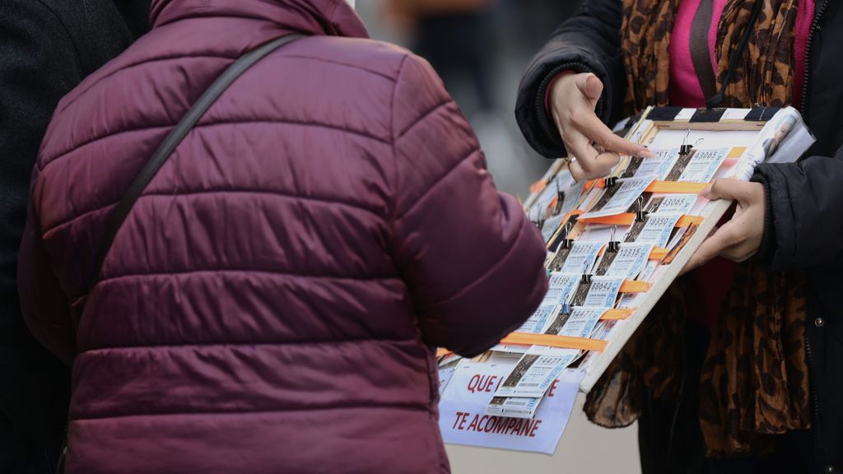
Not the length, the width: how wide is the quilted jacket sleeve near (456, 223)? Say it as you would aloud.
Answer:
Fifteen centimetres.
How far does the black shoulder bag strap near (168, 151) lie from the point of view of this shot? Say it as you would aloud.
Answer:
One hundred eighty centimetres.
